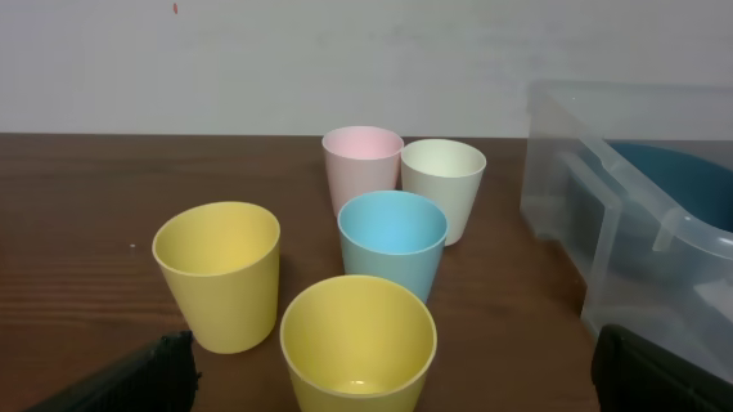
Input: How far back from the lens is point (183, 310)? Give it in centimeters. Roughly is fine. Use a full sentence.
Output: Point (183, 310) is at a depth of 27cm.
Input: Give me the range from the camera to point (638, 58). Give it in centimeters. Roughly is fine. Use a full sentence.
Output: Point (638, 58) sits 54cm from the camera.
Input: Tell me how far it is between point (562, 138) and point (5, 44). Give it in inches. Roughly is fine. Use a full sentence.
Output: The distance from point (562, 138) to point (5, 44) is 26in.
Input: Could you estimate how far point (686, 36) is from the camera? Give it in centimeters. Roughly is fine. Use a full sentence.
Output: Looking through the camera, point (686, 36) is about 53cm away.
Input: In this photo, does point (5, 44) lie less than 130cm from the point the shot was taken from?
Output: Yes.
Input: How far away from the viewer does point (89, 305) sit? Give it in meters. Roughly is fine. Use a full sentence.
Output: Point (89, 305) appears at a camera distance of 0.33m.
